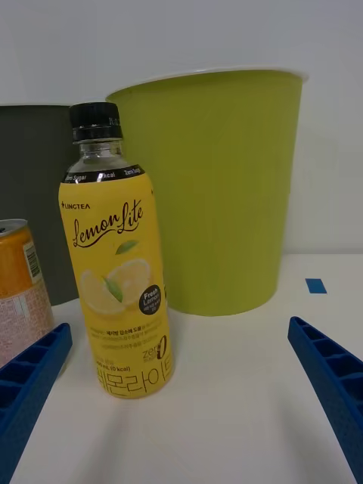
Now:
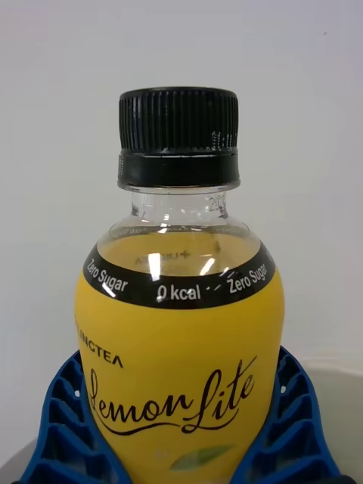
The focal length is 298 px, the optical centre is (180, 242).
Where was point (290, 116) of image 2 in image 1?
out of view
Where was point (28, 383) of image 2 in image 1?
out of view
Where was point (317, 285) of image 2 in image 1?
[261, 25]
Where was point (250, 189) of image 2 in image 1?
out of view
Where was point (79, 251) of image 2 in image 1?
out of view
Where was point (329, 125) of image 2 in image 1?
out of view
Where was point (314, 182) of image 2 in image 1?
out of view
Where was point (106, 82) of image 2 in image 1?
out of view
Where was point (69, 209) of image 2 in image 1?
out of view
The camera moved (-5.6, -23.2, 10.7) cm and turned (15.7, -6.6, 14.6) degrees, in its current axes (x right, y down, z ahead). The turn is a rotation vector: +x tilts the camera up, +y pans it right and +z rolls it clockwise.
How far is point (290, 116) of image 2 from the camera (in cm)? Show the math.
In image 1: out of view, so can't triangulate
Depth ≈ 29.5 cm
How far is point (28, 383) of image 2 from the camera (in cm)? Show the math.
In image 1: out of view, so can't triangulate
Depth ≈ 41.5 cm
